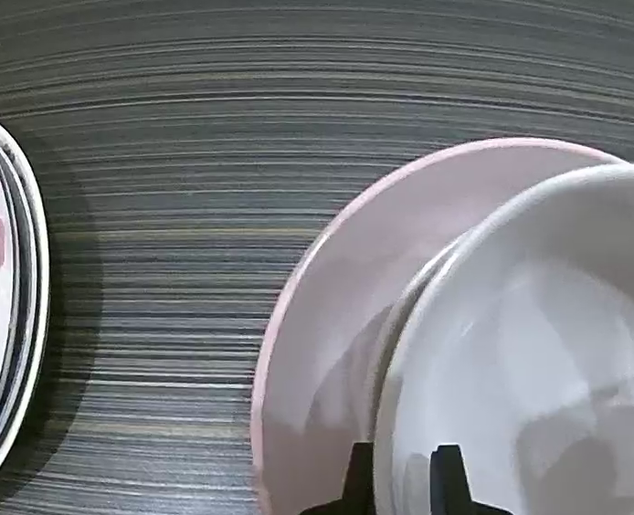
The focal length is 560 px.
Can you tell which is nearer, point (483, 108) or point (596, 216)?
point (596, 216)

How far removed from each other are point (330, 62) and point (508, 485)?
19.0cm

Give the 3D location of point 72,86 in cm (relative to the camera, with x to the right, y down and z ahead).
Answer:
(-11.9, -8.2, 24.2)

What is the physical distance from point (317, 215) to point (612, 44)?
180 mm

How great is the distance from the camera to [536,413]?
0.434ft

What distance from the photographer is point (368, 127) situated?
0.762ft

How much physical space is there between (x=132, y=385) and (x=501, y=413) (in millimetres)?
138

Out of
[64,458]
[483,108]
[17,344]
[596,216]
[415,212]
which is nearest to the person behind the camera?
[596,216]

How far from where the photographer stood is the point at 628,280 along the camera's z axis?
12.8 centimetres

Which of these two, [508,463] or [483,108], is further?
[483,108]

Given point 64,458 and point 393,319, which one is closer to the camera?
point 393,319

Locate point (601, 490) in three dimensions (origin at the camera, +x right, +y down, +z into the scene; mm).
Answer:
(76, 63, 128)

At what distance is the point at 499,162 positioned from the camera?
0.457 feet

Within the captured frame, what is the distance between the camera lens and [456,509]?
84 mm

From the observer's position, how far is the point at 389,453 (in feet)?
0.31

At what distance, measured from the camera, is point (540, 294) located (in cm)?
13.1

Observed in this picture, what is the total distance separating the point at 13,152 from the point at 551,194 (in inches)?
7.64

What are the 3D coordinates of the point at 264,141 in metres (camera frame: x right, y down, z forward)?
(-0.023, -0.049, 0.231)

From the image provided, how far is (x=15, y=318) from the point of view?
0.555ft

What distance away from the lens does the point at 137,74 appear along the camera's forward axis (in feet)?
0.80

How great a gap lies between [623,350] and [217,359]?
141mm

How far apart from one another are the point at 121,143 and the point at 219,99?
0.155 ft

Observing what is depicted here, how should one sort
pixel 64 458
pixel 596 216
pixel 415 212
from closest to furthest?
pixel 596 216 → pixel 415 212 → pixel 64 458
